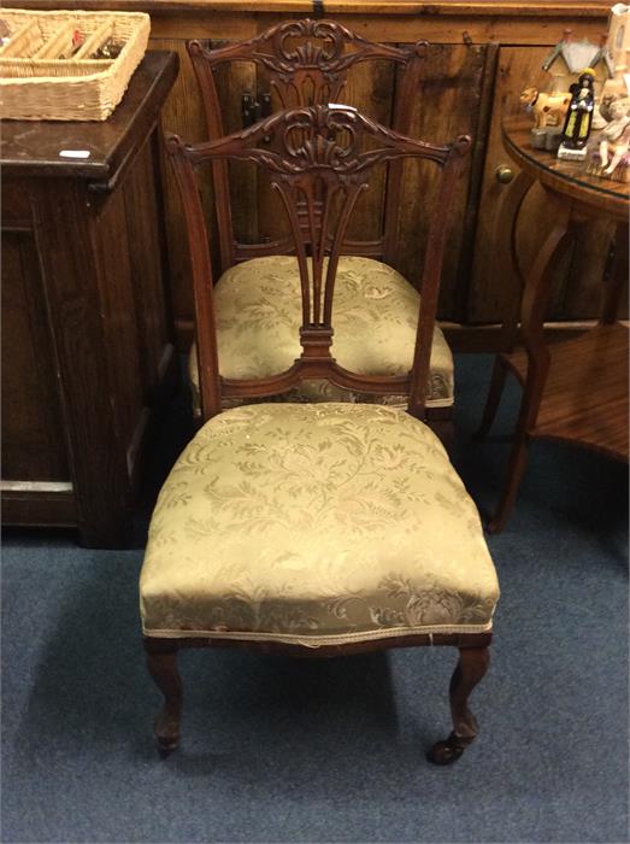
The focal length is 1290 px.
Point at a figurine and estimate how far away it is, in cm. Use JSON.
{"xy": [578, 118], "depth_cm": 207.9}
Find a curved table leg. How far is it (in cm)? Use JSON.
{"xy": [535, 358], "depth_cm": 221.7}
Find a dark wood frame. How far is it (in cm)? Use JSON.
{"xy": [328, 201], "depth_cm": 185.7}
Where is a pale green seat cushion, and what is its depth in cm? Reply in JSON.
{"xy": [316, 531], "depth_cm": 178.0}
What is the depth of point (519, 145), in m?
2.175
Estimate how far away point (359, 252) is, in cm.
243.6
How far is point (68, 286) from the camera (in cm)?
204.9
